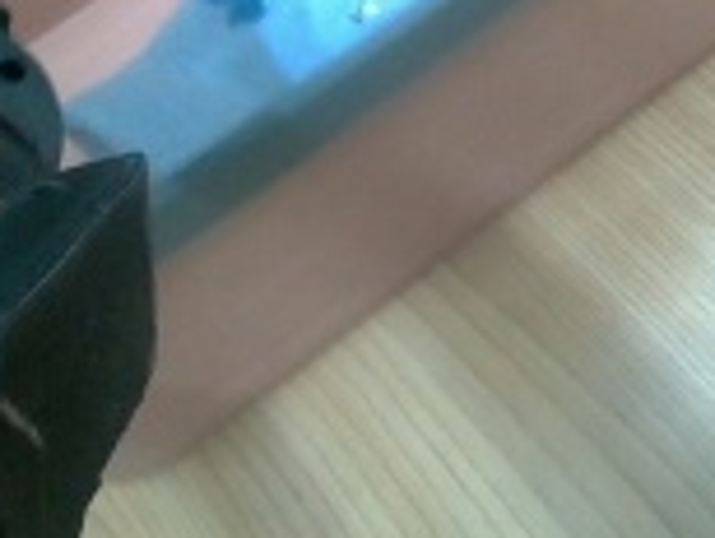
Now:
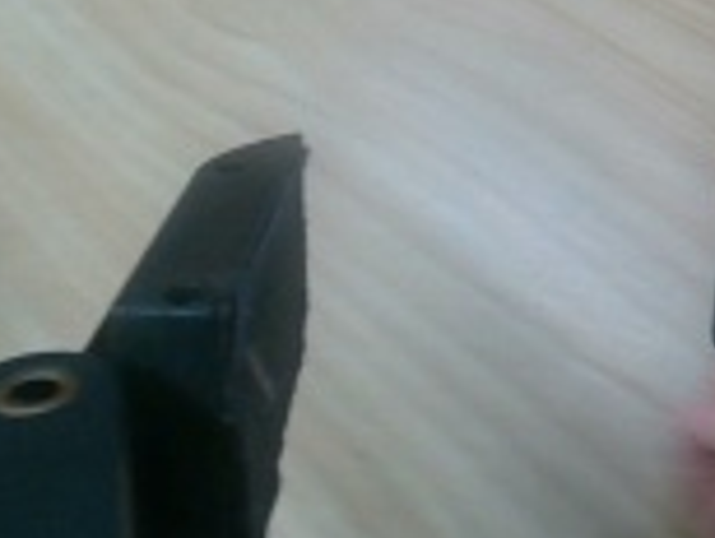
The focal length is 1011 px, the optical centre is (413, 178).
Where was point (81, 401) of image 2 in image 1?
on the gripper
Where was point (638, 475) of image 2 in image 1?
out of view
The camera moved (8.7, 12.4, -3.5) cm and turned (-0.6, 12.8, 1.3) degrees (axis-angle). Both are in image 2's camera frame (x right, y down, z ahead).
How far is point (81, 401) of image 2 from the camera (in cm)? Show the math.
In image 1: it moves with the camera, so can't triangulate
Depth ≈ 6.9 cm
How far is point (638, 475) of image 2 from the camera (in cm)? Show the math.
In image 1: out of view, so can't triangulate
Depth ≈ 17.1 cm
